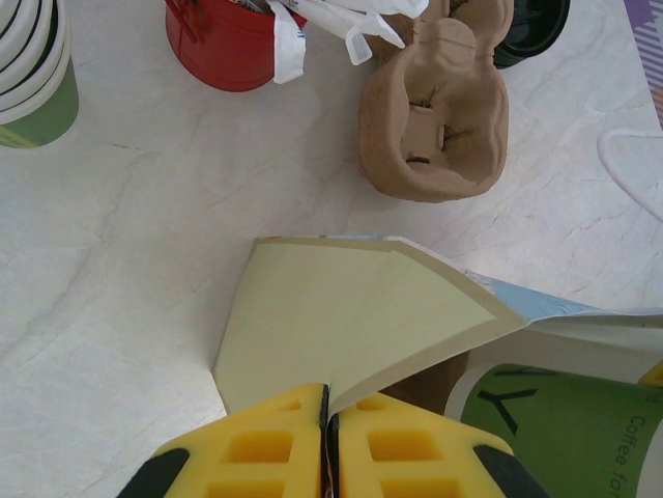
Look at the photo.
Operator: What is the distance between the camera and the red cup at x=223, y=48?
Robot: It's roughly 24.6 cm from the lens.
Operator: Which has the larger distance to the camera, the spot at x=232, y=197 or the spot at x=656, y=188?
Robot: It would be the spot at x=656, y=188.
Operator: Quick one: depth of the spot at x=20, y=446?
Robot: That's 26.6 cm.
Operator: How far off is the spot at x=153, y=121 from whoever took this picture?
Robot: Roughly 29.5 cm.
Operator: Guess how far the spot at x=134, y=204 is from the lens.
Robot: The depth is 29.0 cm.
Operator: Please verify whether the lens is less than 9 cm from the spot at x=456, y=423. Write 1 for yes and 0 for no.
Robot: 1
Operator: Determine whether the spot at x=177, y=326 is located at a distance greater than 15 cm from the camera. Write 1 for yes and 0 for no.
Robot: 1
